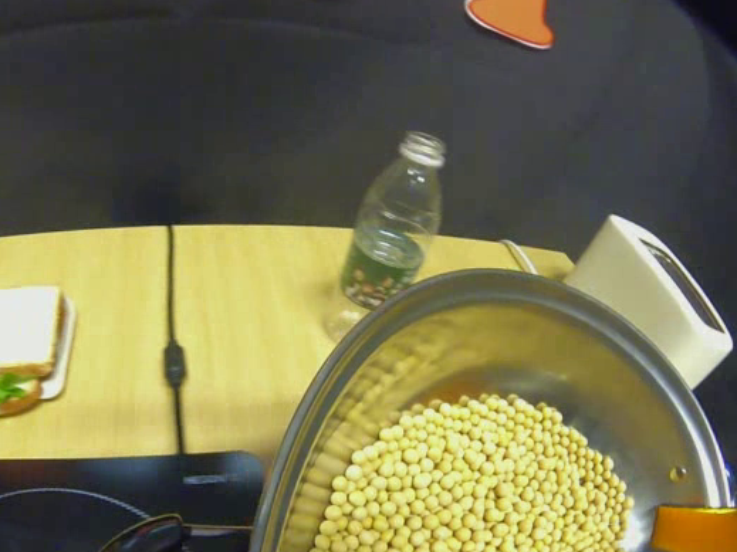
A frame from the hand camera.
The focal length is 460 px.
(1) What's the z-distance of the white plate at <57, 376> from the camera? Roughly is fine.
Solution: 25 cm
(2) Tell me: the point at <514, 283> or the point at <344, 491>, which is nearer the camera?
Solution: The point at <344, 491>
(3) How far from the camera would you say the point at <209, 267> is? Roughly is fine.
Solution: 41 cm
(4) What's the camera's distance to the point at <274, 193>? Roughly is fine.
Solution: 52 cm
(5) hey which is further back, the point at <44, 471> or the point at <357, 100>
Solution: The point at <357, 100>
